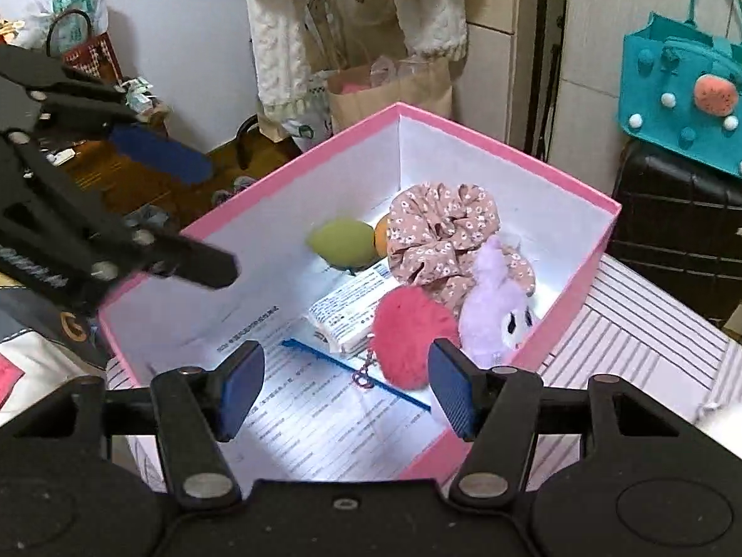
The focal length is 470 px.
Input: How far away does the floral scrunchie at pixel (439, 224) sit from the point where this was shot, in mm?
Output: Estimated at 311 millimetres.
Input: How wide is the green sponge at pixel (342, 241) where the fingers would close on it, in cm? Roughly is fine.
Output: 5 centimetres, roughly.
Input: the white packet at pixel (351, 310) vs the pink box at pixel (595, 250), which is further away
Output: The white packet sits farther back.
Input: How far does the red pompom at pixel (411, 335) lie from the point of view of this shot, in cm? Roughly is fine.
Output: 28 centimetres, roughly.
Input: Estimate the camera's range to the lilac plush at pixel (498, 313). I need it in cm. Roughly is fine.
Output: I'd estimate 27 centimetres.
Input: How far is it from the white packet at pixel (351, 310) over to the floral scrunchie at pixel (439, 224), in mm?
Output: About 83 millimetres, straight-line.
